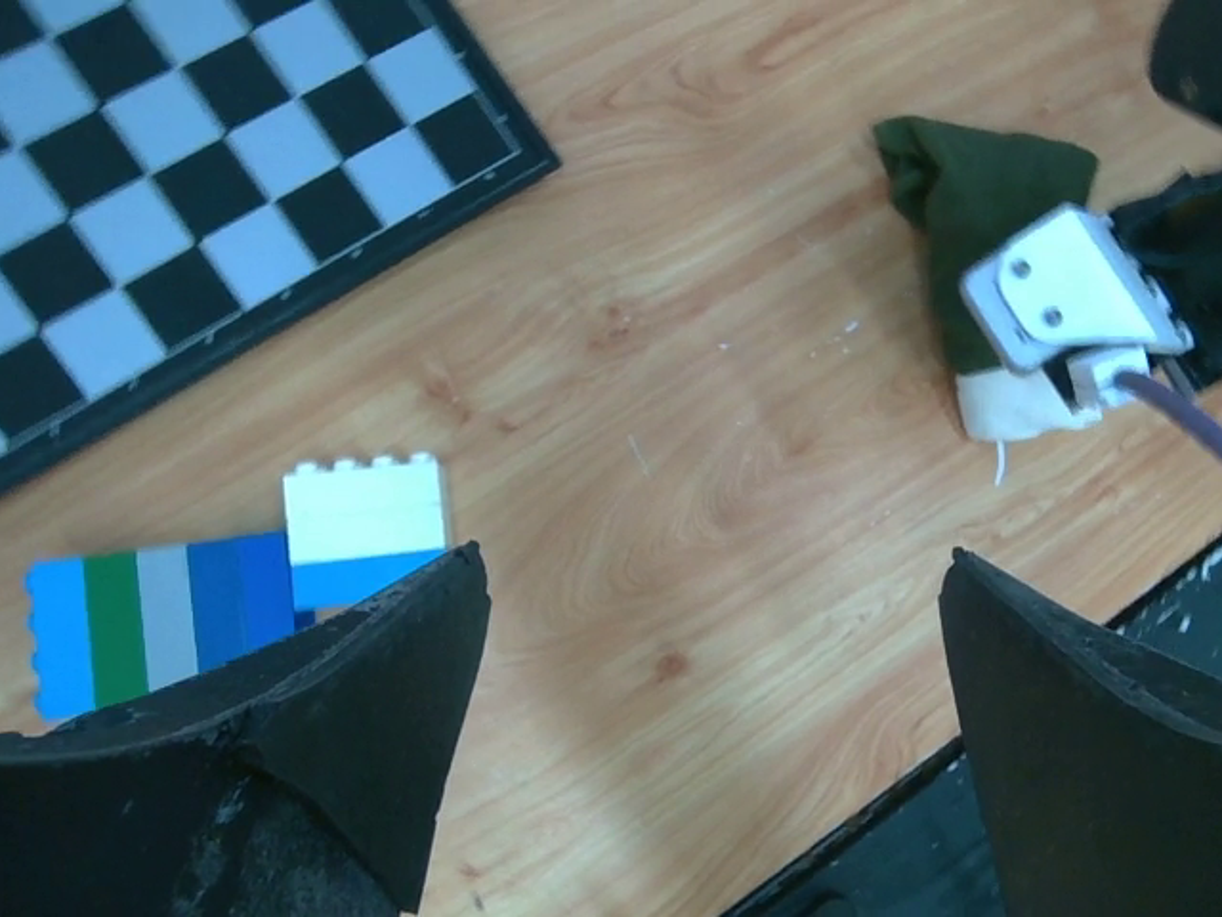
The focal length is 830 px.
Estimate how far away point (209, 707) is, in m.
0.077
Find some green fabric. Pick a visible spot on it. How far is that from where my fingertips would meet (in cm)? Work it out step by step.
Where the fingertips would meet: pixel (713, 563), depth ≈ 14.9 cm
Green fabric: pixel (978, 180), depth ≈ 42.0 cm
Forward = object depth - fingertip depth = 42.0 - 14.9 = 27.1 cm
Right of the fingertips ≈ 13.3 cm
Down from the fingertips ≈ -16.3 cm
Distance = √(forward² + right² + down²) = √(27.1² + 13.3² + (-16.3)²) = 34.3 cm
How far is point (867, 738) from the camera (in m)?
0.422
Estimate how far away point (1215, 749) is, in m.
0.068
